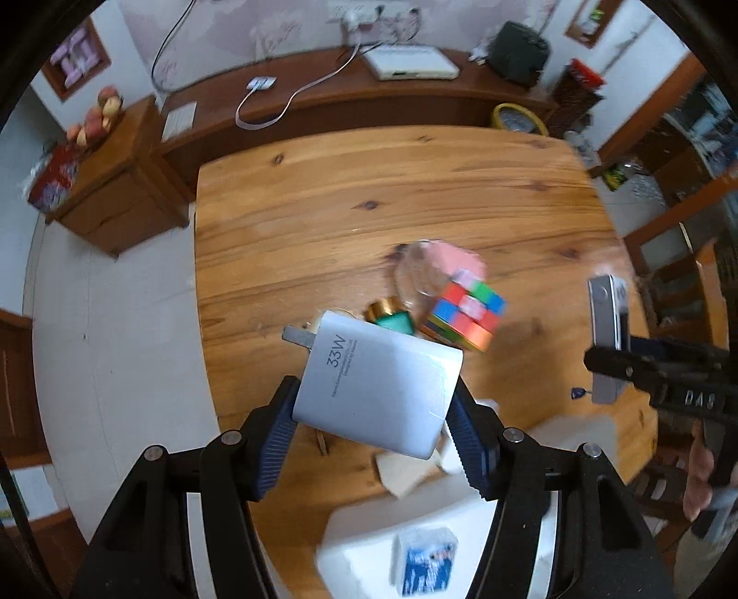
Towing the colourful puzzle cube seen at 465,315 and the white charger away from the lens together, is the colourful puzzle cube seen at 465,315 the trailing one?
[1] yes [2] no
[2] no

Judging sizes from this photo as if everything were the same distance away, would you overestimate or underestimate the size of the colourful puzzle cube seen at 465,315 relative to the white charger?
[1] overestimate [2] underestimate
[2] underestimate

